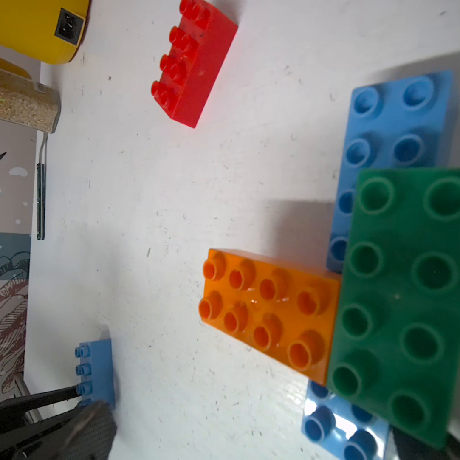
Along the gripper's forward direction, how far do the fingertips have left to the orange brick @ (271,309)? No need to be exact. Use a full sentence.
The fingertips would draw level with the orange brick @ (271,309) after a forward move of 2 cm.
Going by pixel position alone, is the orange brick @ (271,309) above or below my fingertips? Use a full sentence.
The orange brick @ (271,309) appears above the fingertips in the camera image.
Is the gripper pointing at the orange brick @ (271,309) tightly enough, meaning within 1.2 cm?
no
